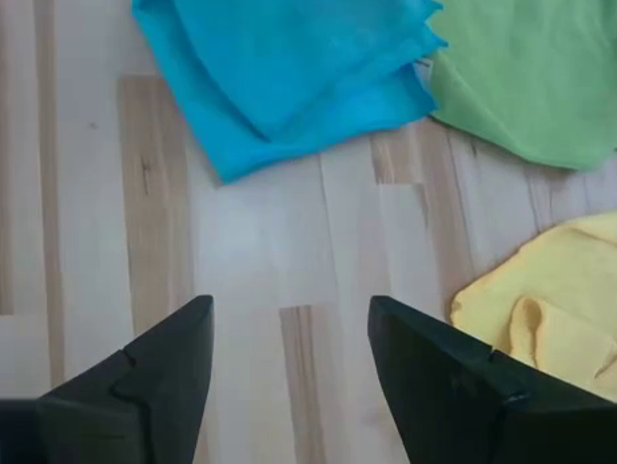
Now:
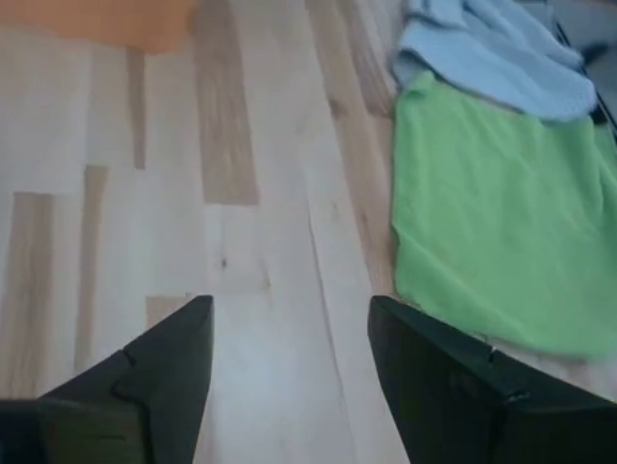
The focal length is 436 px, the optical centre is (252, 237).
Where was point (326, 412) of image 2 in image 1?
[310, 202]
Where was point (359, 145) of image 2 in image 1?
out of view
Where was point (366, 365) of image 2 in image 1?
[353, 161]
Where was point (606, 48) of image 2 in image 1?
out of view
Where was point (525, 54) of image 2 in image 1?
out of view
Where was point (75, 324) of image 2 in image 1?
[41, 100]
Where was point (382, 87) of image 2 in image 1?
out of view
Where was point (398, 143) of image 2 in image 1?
out of view
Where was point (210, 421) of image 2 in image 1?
[192, 204]
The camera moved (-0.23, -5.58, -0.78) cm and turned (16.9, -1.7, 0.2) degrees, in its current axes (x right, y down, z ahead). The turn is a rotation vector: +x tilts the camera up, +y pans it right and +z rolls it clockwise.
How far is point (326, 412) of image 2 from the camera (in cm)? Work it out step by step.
Match in image 1: (310, 202)
Lens distortion: small
Corrected for the turn = (310, 202) rotated by (-16.9, 1.7, -0.2) degrees = (325, 332)
Shift in y = 332 - 412 = -80 px
Pixels from centre = 332 - 237 = 95 px
Depth = (focal length * move down - pixels from centre * move ahead) / shift = (436 * (-5.58) - 95 * (-0.78)) / (-80) = (-2432.88 - (-74.1)) / (-80) = -2358.78 / (-80) = 29.5 cm
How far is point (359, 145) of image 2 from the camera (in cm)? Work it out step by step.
Match in image 1: out of view, so can't triangulate
Depth by eye: about 41.7 cm
